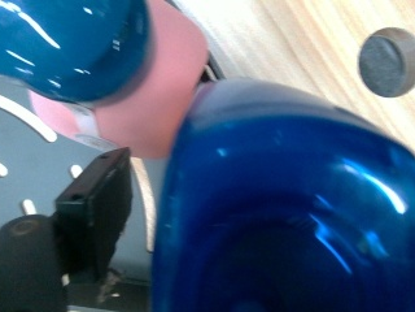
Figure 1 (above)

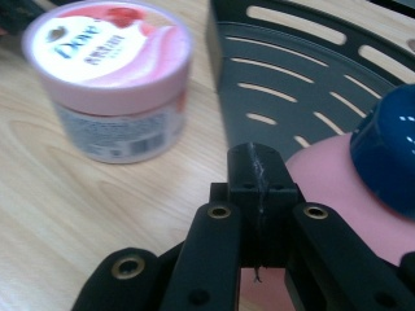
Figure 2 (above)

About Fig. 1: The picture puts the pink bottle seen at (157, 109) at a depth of 9.3 cm.
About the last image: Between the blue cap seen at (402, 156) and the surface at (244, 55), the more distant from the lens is the surface at (244, 55).
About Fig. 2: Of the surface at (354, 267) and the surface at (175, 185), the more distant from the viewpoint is the surface at (175, 185).
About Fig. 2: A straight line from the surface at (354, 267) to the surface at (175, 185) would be 15.3 cm long.
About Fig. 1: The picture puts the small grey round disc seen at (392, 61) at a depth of 21.4 cm.
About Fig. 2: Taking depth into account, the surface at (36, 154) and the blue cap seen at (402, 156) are 21.4 cm apart.
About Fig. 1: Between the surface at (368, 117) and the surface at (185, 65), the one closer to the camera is the surface at (185, 65).
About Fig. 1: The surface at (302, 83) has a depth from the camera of 20.4 cm.
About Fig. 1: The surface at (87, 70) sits 6.0 cm from the camera.
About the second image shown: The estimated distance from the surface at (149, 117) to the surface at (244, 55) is 16.7 cm.
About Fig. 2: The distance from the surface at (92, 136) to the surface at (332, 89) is 23.0 cm.
